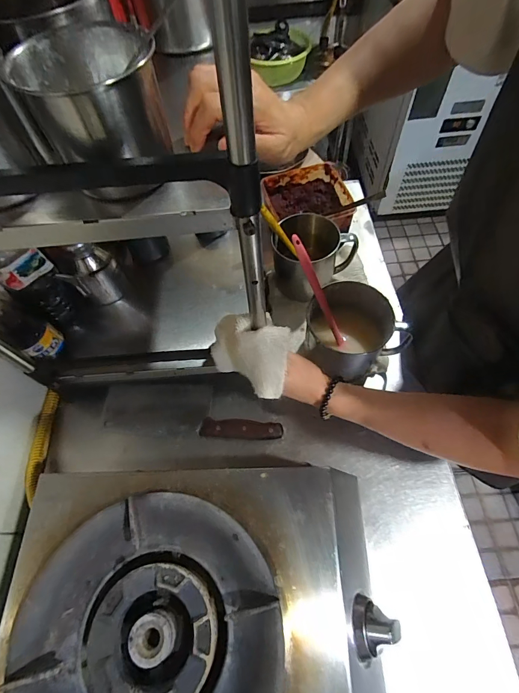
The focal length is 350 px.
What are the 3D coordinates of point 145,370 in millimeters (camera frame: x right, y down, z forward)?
(-168, 35, 511)

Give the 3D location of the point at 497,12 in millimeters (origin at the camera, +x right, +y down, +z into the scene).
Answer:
(184, -258, 267)

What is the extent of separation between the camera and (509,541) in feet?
3.484

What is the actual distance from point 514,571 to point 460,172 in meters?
1.338

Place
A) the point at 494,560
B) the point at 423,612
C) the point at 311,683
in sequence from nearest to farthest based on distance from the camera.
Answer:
the point at 311,683 → the point at 423,612 → the point at 494,560

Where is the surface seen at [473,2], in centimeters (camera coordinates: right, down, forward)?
(17.1, -27.5, 27.7)

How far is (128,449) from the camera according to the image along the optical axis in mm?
541

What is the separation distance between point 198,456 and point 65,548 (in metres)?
0.196

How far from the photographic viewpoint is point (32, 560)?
350mm

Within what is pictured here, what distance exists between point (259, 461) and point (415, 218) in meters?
1.532

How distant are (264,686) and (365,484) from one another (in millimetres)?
263

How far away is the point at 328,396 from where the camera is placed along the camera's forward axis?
404 millimetres

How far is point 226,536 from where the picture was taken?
0.349 metres

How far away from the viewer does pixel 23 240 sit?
0.279 meters

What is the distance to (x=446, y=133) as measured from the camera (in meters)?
1.169

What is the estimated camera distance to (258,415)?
53.9 centimetres

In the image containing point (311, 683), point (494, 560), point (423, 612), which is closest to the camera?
point (311, 683)

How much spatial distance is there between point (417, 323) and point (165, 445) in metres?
0.466

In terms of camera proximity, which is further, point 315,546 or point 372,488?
point 372,488

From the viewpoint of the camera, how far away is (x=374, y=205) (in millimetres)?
1432

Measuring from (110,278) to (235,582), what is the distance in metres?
0.451

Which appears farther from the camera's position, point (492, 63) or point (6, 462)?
point (6, 462)
